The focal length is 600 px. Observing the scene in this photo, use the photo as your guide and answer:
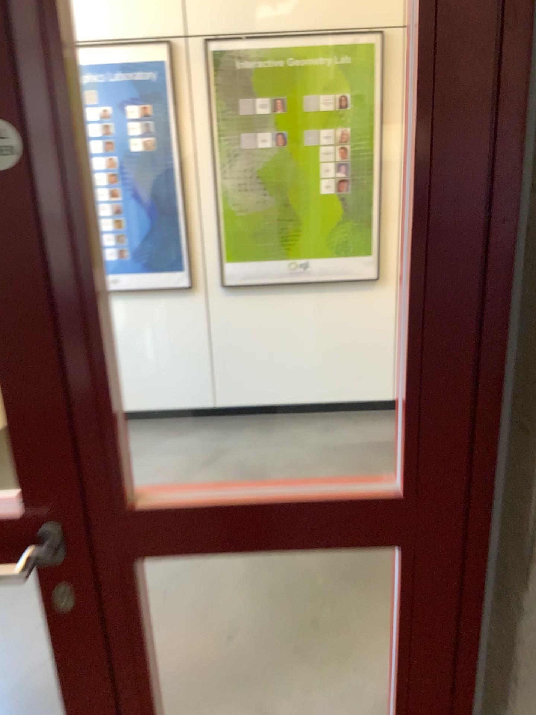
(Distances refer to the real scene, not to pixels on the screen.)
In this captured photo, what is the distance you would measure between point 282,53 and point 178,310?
1489mm

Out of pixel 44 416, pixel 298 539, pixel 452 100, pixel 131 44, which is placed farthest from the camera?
pixel 131 44

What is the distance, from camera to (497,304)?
78 centimetres

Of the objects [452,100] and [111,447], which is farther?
[111,447]

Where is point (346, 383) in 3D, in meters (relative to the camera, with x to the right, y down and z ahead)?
(0.49, 0.20, 3.72)

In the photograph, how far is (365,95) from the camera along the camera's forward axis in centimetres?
315

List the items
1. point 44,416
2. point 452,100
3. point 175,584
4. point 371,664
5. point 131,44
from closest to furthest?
point 452,100 < point 44,416 < point 371,664 < point 175,584 < point 131,44

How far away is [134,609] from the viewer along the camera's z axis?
949 millimetres

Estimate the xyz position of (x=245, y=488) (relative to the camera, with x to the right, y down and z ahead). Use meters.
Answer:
(-0.03, 0.21, 0.91)

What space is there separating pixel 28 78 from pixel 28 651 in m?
1.93

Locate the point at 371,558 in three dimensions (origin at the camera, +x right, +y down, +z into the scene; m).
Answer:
(0.43, 0.85, 2.46)

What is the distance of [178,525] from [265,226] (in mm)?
2655

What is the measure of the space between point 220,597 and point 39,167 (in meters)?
1.90

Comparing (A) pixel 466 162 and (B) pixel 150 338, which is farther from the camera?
(B) pixel 150 338

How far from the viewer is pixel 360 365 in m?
3.69

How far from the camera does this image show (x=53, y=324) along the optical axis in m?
0.80

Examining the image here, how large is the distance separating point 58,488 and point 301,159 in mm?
2744

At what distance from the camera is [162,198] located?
336 cm

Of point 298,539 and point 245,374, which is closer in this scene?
point 298,539

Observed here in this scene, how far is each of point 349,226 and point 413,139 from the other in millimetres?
2682

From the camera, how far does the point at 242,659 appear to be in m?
1.98

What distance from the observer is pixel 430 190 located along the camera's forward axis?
74 centimetres

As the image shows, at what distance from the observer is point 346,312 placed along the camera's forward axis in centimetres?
356
